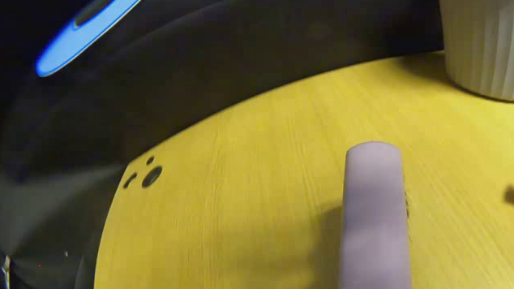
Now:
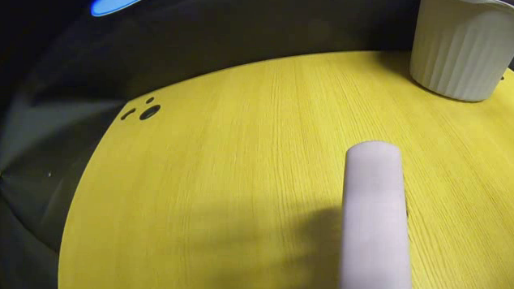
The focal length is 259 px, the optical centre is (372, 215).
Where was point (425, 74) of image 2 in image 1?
[472, 75]
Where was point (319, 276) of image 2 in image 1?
out of view
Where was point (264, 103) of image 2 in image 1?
[284, 144]
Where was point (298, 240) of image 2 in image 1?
out of view
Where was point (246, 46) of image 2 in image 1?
[243, 77]
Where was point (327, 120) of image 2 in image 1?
hidden
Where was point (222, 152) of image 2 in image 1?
[247, 223]
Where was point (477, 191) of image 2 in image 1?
out of view
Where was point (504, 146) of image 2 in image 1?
out of view
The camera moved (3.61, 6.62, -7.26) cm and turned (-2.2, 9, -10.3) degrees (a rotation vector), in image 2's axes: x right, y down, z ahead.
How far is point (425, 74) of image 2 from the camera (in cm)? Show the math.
Match in image 1: (472, 75)
Lens distortion: too large to triangulate
Estimated depth ~ 37.9 cm
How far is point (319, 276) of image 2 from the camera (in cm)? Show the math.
Match in image 1: out of view, so can't triangulate
Estimated depth ~ 21.5 cm
